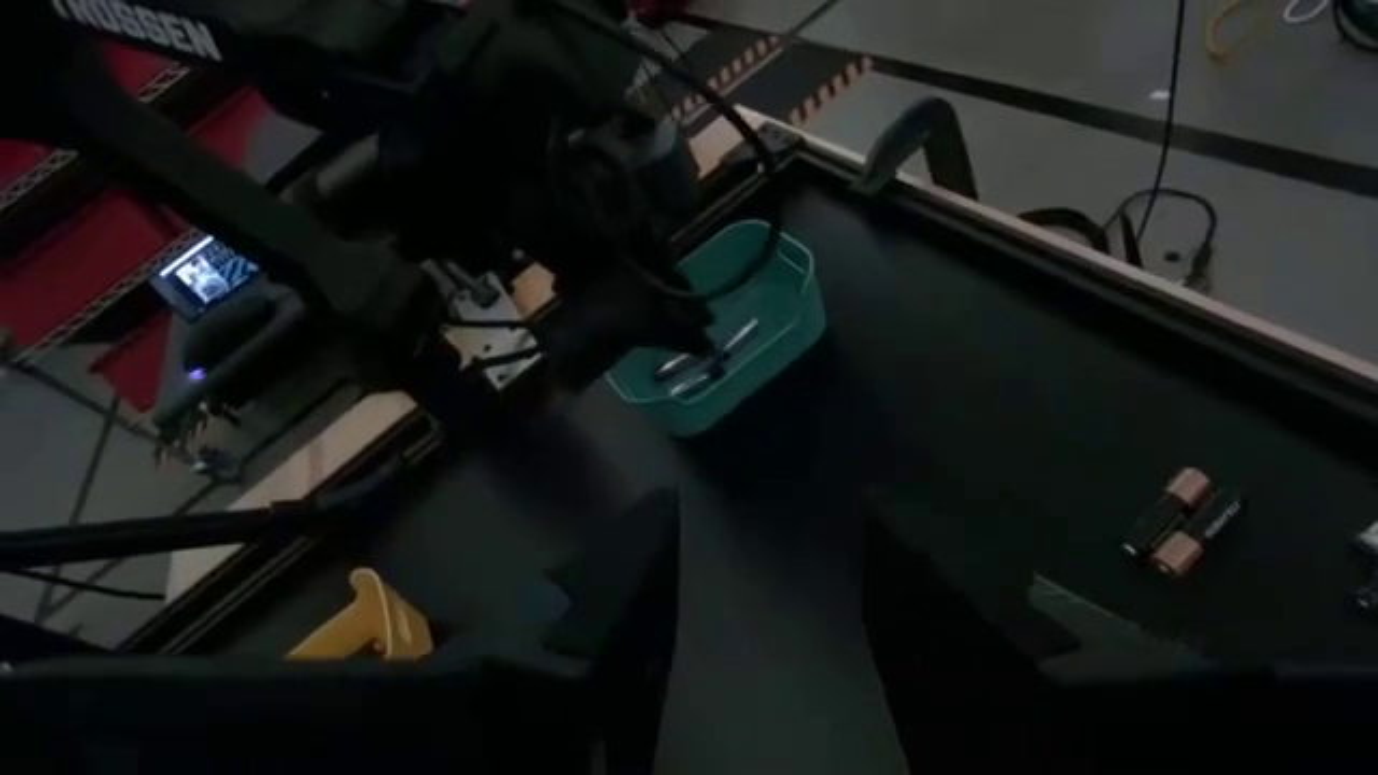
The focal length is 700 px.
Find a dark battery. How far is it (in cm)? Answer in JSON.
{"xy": [1159, 519], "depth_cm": 30.9}
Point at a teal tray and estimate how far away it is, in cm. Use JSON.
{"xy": [778, 300], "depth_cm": 51.8}
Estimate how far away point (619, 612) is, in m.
0.065
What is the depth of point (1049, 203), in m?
1.581
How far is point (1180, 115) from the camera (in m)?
1.575
